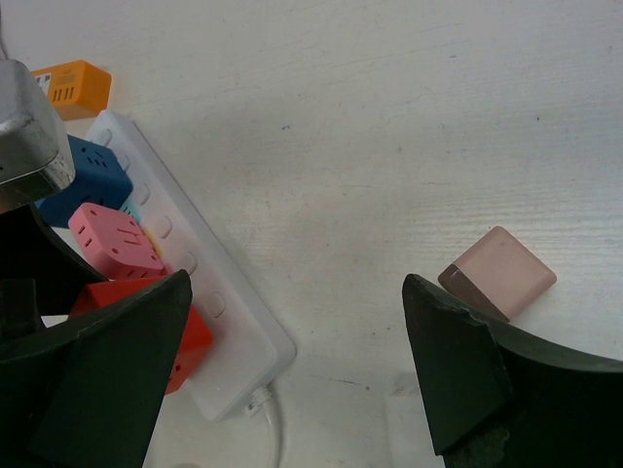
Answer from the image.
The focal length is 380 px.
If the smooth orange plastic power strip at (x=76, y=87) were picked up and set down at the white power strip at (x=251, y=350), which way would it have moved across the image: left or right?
Right.
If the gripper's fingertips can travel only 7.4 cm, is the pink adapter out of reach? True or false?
True.
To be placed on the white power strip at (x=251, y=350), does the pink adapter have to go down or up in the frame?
Down.
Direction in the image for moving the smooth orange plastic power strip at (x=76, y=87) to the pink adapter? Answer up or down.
Down.
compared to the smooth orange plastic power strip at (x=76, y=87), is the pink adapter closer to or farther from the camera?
Closer.
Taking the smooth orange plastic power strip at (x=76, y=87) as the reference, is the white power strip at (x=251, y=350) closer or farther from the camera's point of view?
Closer.
